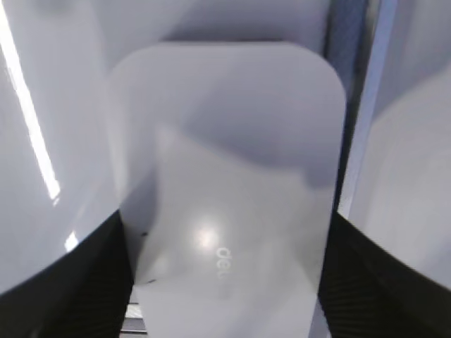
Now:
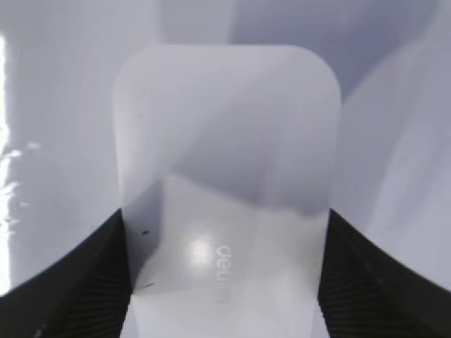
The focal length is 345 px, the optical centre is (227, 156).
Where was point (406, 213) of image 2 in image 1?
out of view
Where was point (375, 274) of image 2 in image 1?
on the gripper
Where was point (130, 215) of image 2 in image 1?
moved
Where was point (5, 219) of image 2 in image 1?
out of view
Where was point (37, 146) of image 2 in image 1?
out of view
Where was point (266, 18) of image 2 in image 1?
out of view
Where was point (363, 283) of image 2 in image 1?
on the gripper
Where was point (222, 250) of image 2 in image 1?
moved
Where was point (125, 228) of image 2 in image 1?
on the gripper
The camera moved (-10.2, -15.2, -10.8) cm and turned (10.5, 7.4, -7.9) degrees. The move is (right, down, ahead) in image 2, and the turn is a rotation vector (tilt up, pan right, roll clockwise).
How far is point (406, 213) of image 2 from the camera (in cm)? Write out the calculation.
Match in image 1: out of view, so can't triangulate
Estimated depth ≈ 18.2 cm
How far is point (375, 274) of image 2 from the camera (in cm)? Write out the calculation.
Match in image 1: it moves with the camera, so can't triangulate
Estimated depth ≈ 7.8 cm
